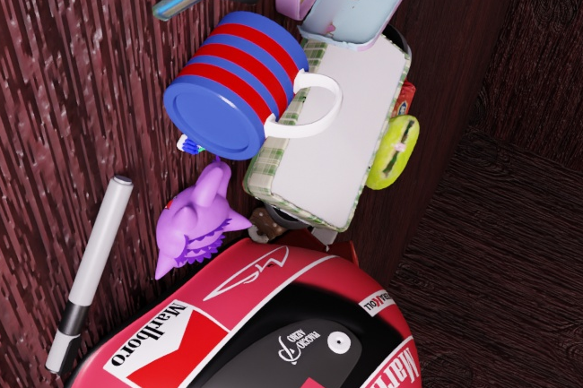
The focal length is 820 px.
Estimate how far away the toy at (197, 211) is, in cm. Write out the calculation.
Edges: (218, 158), (156, 278)
Actual span across the line of sight ≈ 10.7 cm
Apparent span = √((218 − 156)² + (278 − 158)²) = 135 px
Depth = focal length × actual span ÷ apparent span = 820 × 10.7 ÷ 135 = 65.0 cm
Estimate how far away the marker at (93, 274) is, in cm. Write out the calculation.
Edges: (123, 177), (54, 373)
Actual span across the line of sight ≈ 13.9 cm
Apparent span = √((123 − 54)² + (373 − 177)²) = 208 px
Depth = focal length × actual span ÷ apparent span = 820 × 13.9 ÷ 208 = 54.8 cm
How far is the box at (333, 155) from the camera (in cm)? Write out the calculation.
Edges: (394, 31), (320, 228)
Actual span across the line of sight ≈ 20.7 cm
Apparent span = √((394 − 320)² + (228 − 31)²) = 210 px
Depth = focal length × actual span ÷ apparent span = 820 × 20.7 ÷ 210 = 80.8 cm
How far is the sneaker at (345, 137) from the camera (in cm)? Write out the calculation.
Edges: (392, 27), (326, 227)
Actual span across the line of sight ≈ 24.3 cm
Apparent span = √((392 − 326)² + (227 − 27)²) = 211 px
Depth = focal length × actual span ÷ apparent span = 820 × 24.3 ÷ 211 = 94.4 cm
